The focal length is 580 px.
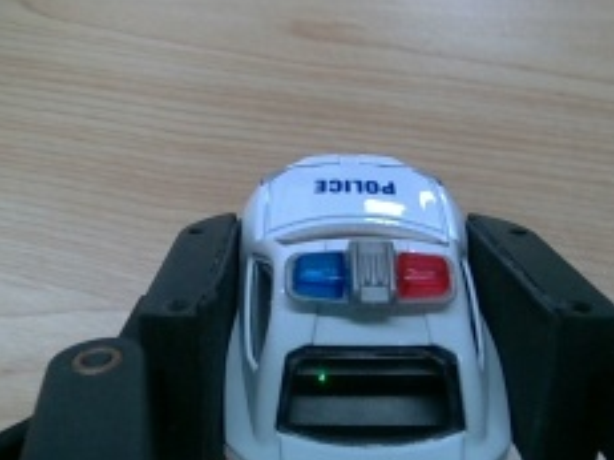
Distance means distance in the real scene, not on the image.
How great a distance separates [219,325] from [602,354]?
0.047m

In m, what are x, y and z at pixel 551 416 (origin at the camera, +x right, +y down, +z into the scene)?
(0.030, 0.023, 0.071)

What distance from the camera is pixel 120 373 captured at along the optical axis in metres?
0.063

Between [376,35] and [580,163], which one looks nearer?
[580,163]

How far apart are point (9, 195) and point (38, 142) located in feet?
0.057

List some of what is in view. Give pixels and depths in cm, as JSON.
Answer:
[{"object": "white toy police car", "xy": [352, 192], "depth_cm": 8.6}]

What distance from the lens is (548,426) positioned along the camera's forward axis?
71 millimetres

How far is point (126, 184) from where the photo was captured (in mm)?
150

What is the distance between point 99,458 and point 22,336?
0.302 feet

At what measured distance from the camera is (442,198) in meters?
0.087

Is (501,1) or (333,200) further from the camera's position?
(501,1)

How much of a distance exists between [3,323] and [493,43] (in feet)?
0.489

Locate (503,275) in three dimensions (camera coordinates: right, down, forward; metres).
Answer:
(0.027, 0.006, 0.080)

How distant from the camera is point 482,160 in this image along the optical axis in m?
0.148

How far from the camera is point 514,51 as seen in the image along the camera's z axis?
0.165m

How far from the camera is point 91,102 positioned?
0.164 m

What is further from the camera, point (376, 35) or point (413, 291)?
point (376, 35)

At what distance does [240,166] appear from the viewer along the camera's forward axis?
0.151 metres
